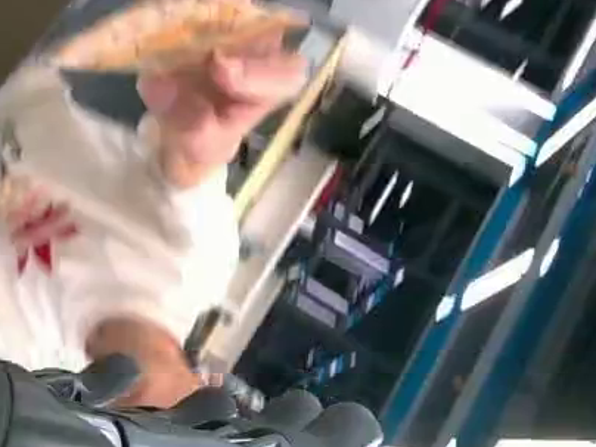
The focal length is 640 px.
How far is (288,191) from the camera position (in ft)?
9.513

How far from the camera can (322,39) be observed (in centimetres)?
275.5

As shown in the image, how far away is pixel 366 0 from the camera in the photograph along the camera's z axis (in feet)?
15.508

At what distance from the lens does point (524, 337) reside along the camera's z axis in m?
3.675

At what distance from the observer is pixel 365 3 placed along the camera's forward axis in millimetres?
4719

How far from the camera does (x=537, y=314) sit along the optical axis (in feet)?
12.186

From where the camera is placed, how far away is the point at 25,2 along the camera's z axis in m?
0.358
